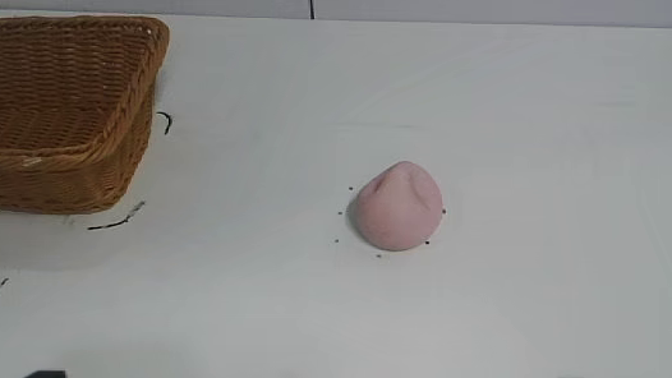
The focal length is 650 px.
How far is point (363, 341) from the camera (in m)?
0.426
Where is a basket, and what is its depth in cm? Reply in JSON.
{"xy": [21, 105], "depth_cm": 61.3}
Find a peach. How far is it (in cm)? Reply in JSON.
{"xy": [396, 206], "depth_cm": 45.4}
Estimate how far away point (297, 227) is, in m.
0.503
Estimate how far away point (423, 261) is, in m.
0.471
